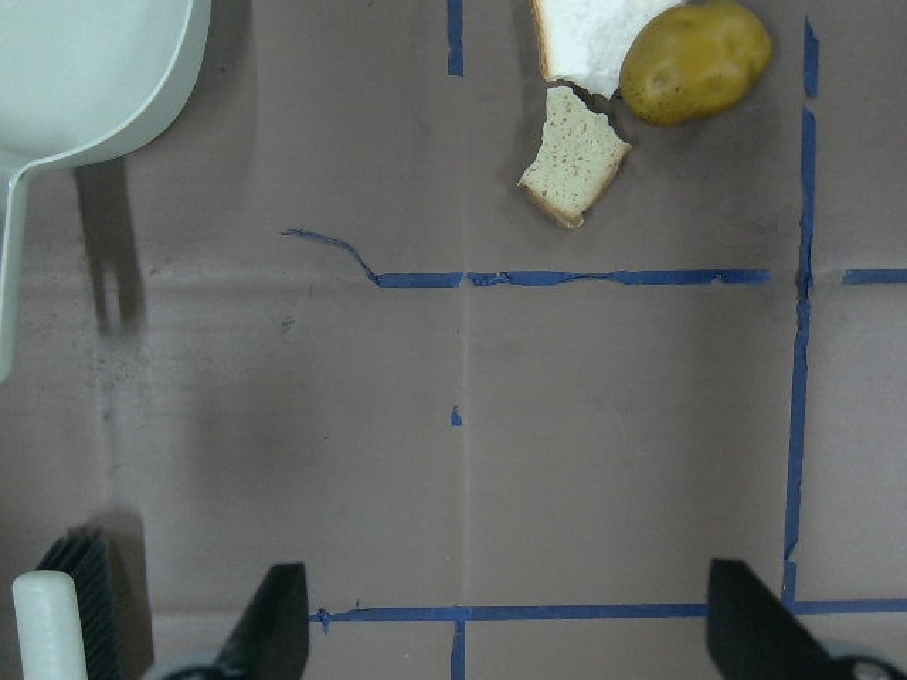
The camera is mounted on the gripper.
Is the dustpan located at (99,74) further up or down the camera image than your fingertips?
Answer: up
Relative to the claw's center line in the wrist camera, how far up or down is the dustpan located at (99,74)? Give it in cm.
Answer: 20.1 centimetres up
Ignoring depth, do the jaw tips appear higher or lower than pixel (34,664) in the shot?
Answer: higher
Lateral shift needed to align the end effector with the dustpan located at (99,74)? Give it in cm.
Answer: 24.7 centimetres to the left
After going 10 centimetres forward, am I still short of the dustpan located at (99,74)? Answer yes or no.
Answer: yes
